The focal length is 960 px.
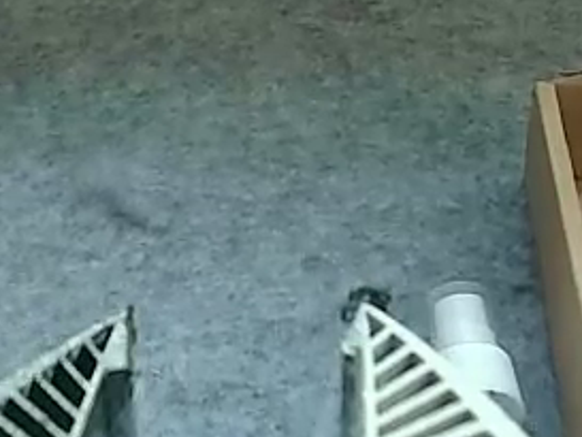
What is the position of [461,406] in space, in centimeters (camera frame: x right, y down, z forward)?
(1.9, 2.1, 11.2)

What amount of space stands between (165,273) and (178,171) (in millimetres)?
48

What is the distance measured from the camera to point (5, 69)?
1.253 feet

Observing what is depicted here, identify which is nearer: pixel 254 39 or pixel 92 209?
pixel 92 209

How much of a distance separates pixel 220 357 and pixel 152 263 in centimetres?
4.4

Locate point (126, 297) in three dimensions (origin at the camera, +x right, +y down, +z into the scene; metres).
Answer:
(-0.051, 0.025, 0.298)

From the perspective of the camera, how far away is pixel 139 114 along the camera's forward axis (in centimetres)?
36.2

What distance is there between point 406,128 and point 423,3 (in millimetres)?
82

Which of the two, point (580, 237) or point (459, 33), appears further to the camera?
point (459, 33)

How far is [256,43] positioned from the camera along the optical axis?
1.287ft

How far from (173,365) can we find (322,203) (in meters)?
0.081

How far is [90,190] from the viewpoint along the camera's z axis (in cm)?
33.2

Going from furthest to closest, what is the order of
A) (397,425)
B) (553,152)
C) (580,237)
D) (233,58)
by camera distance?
1. (233,58)
2. (553,152)
3. (580,237)
4. (397,425)

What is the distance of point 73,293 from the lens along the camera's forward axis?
0.983 ft

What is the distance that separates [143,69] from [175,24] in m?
0.032

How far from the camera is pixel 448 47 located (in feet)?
1.272

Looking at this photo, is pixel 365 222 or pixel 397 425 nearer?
pixel 397 425

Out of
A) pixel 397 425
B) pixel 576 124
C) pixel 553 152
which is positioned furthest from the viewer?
pixel 576 124

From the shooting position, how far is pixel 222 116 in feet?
1.181

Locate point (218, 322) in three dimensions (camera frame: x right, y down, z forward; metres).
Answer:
(-0.022, 0.032, 0.292)

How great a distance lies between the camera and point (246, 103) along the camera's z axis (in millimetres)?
365

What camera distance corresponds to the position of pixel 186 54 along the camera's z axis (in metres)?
0.387

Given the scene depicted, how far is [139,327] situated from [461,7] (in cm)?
20.3
